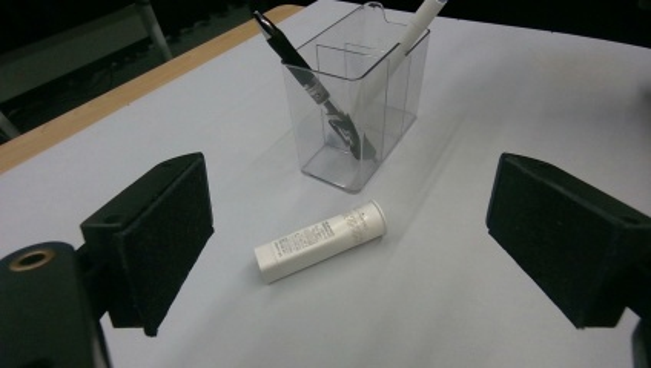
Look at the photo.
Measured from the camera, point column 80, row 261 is 60 mm away.
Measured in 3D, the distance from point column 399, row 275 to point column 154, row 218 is 180 mm.
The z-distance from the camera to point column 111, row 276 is 63 mm.
